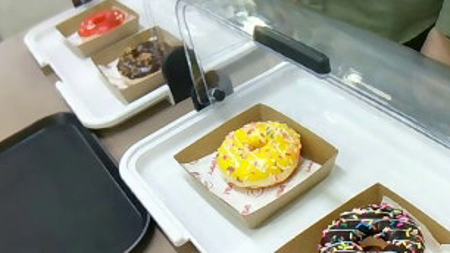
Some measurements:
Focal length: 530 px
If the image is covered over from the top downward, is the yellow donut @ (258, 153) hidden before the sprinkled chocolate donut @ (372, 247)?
yes
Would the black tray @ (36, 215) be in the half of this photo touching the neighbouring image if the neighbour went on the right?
no
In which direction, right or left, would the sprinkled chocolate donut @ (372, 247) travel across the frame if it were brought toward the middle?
left
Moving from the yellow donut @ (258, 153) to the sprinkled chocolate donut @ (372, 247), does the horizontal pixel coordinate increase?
yes
